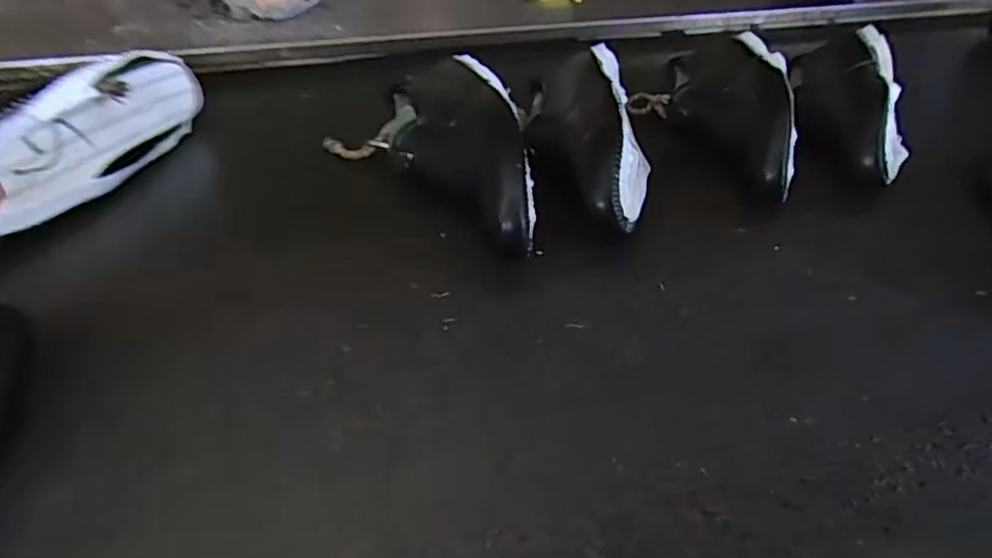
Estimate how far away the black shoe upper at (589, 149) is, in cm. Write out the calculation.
Edge pixels: (573, 53), (627, 233)
Physical size ≈ 16.9 cm
Size in pixels = sqrt((627 - 573)^2 + (233 - 53)^2) = 188 px
Focal length ≈ 610 px
Depth = focal length * physical size / size in pixels = 610 * 16.9 / 188 = 54.8 cm
